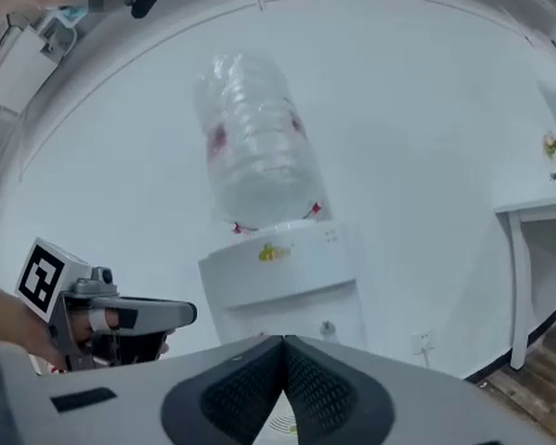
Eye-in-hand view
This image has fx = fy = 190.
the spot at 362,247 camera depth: 56.9 cm
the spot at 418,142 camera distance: 58.4 cm
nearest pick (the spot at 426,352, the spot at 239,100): the spot at 239,100
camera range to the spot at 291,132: 41.2 cm
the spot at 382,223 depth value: 57.0 cm
